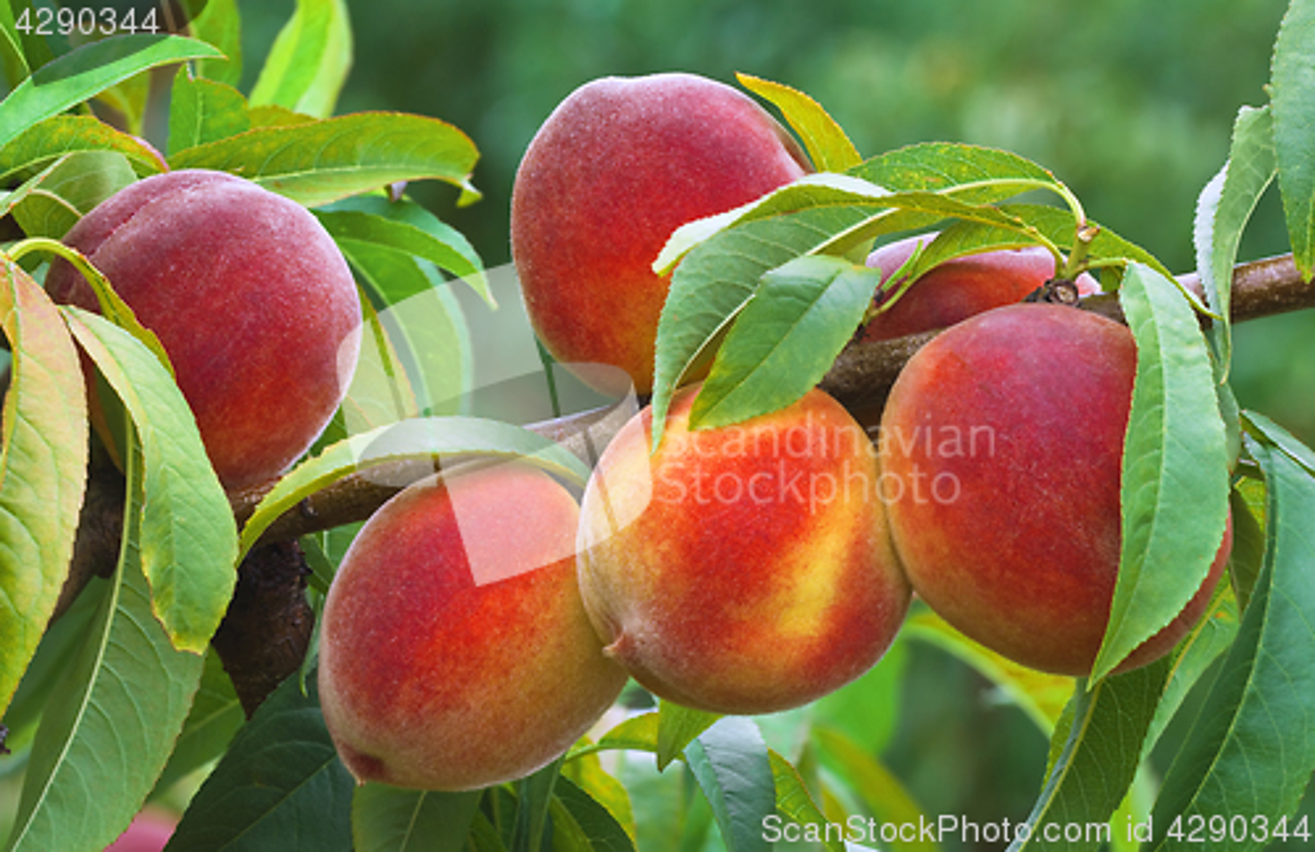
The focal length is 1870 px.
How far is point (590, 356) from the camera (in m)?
0.425
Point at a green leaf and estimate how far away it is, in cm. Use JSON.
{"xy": [1166, 466], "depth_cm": 33.0}
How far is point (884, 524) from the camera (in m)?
0.384
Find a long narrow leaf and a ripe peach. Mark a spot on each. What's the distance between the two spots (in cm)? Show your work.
Long narrow leaf: pixel (169, 487), depth: about 36.1 cm
Ripe peach: pixel (1019, 482), depth: about 35.7 cm
Offset across the image: about 16.3 cm
Depth offset = 36.1 - 35.7 = 0.4 cm
Total distance = sqrt(offset across the image^2 + depth offset^2) = sqrt(16.3^2 + 0.4^2) = 16.3 cm
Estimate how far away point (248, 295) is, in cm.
41.5
